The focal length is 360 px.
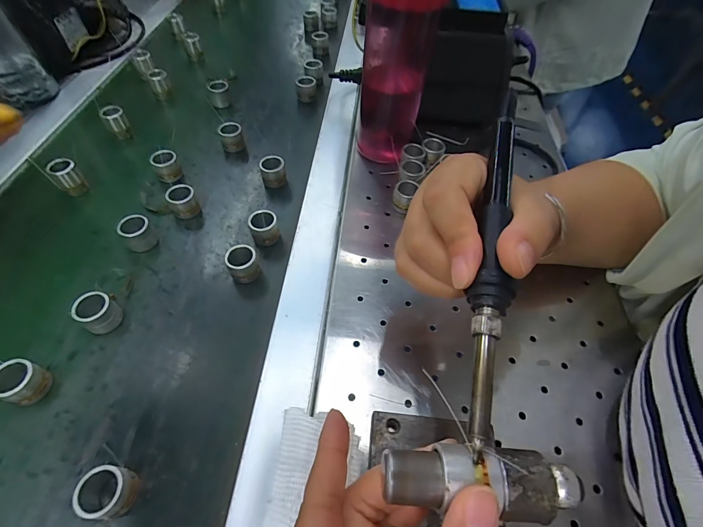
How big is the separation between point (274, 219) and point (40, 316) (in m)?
0.194

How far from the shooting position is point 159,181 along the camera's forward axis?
1.217 feet

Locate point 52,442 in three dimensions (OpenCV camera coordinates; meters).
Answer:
(-0.192, 0.115, 0.228)

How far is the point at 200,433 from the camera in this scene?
0.233m

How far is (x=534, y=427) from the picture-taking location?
0.250m

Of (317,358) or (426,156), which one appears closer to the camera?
(317,358)

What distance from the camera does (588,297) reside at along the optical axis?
0.315m

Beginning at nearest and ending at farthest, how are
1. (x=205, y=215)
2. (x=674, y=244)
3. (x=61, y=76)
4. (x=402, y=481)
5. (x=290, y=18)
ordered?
(x=402, y=481) → (x=674, y=244) → (x=205, y=215) → (x=61, y=76) → (x=290, y=18)

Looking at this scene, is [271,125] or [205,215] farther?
[271,125]

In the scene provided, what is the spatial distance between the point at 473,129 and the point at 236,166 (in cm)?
29.2

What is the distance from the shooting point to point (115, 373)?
25.4 cm

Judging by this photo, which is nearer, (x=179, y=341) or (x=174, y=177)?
(x=179, y=341)

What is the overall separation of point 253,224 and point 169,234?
84 mm

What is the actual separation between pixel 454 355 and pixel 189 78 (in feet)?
1.700

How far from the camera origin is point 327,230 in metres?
0.329

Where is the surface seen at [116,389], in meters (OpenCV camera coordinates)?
(-0.163, 0.087, 0.247)

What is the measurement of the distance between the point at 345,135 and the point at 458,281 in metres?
0.320

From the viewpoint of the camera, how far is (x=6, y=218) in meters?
0.336

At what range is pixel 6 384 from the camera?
0.745 feet

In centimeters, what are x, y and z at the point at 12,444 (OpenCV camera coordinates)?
(-21.6, 11.5, 22.7)

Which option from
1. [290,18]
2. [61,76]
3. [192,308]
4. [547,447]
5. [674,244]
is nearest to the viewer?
[674,244]

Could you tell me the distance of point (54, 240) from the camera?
1.051 feet

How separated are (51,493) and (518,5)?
2.915 ft
